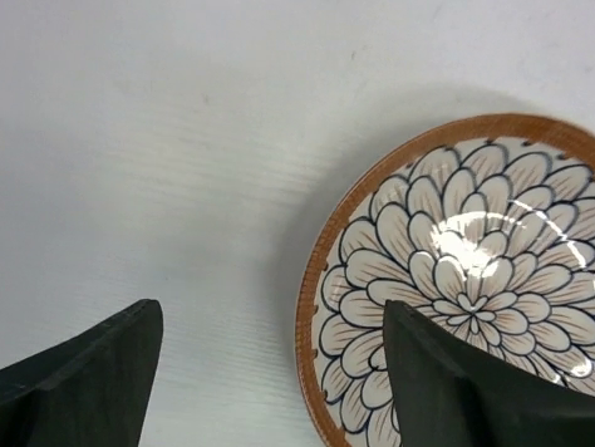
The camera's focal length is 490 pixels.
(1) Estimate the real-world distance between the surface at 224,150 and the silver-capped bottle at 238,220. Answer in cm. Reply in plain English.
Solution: I can't see the silver-capped bottle here.
(2) Estimate the distance between the camera and the surface at 316,16. Answer in cm. Reply in plain English.
Solution: From where the picture was taken, the surface at 316,16 is about 24.4 cm away.
(3) Estimate the distance between the camera and the patterned plate at 487,289. Answer in cm. Reply in plain English.
Solution: Seen from the camera, the patterned plate at 487,289 lies at a depth of 25.5 cm.
